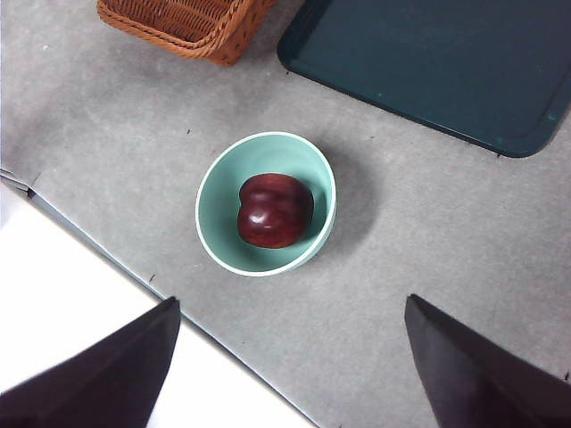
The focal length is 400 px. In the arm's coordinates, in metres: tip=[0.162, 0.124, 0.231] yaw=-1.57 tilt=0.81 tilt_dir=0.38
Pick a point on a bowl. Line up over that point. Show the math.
Bowl: at (214, 223)
Going straight down, the gripper lands at: (391, 345)
Offset right in the image ~ -0.135 m
Offset up in the image ~ 0.099 m
Image right, in the arm's axes = (cos(yaw), sin(yaw)) = (cos(-1.57), sin(-1.57)) = (0.001, -1.000)
Image up, in the arm's axes = (-sin(yaw), cos(yaw)) = (1.000, 0.001)
Move = offset right * image right + offset up * image up = -0.135 * (0.001, -1.000) + 0.099 * (1.000, 0.001) = (0.099, 0.135) m
Goal = tip + move = (0.162, 0.124) + (0.099, 0.135) = (0.261, 0.259) m
Distance to move = sqrt(0.099**2 + 0.135**2) = 0.167 m
Lined up before moving (within 0.02 m)? 0.167 >= 0.02, so no
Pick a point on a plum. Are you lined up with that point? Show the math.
Plum: at (274, 209)
Going straight down, the gripper lands at: (391, 345)
Offset right in the image ~ -0.072 m
Offset up in the image ~ 0.097 m
Image right, in the arm's axes = (cos(yaw), sin(yaw)) = (cos(-1.57), sin(-1.57)) = (0.001, -1.000)
Image up, in the arm's axes = (-sin(yaw), cos(yaw)) = (1.000, 0.001)
Move = offset right * image right + offset up * image up = -0.072 * (0.001, -1.000) + 0.097 * (1.000, 0.001) = (0.097, 0.072) m
Goal = tip + move = (0.162, 0.124) + (0.097, 0.072) = (0.259, 0.196) m
Distance to move = sqrt(0.097**2 + 0.072**2) = 0.121 m
Lined up (within 0.02 m)? 0.121 >= 0.02, so no
